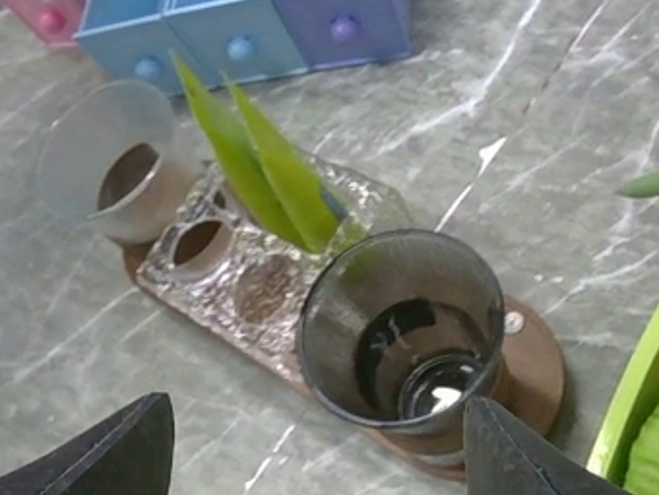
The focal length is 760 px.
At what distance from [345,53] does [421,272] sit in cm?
25.5

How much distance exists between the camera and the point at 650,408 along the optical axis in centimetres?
31.0

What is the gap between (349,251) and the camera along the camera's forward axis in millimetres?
312

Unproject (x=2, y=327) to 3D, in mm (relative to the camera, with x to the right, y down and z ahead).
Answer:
(-237, 58, 553)

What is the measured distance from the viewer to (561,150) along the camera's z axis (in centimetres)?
45.7

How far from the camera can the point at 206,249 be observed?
37.8cm

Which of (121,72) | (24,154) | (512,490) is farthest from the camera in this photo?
(24,154)

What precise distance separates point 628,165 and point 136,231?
276mm

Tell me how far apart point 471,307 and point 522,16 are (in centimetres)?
26.8

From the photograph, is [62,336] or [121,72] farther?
[121,72]

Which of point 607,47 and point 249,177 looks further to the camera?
point 607,47

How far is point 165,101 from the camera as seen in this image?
1.307 feet

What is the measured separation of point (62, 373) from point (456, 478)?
0.281 m

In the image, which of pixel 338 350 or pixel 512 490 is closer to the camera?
pixel 512 490

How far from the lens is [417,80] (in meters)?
0.519

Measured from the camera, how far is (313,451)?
425 mm

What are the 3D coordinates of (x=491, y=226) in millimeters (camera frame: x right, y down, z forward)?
(95, -12, 450)

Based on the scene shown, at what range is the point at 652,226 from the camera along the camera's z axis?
41.6 cm

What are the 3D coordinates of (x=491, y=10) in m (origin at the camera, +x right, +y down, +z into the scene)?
(0.109, -0.157, 0.524)

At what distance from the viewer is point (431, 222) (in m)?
0.466

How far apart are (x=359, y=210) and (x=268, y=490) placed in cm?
17.7

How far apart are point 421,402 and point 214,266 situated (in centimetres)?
12.0

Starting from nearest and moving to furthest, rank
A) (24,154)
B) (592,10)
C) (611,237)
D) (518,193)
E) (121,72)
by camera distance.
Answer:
(611,237)
(518,193)
(592,10)
(121,72)
(24,154)
